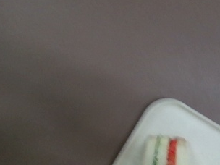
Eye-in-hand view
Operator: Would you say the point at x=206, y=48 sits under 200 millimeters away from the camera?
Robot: Nope
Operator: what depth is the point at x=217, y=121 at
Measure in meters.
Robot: 0.343 meters
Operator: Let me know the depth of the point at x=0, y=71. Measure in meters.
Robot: 0.392 meters
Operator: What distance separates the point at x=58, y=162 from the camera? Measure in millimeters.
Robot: 378 millimeters
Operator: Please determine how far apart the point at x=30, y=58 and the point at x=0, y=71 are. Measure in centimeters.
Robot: 4.4 centimeters
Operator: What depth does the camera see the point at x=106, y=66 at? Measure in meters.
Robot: 0.369 meters
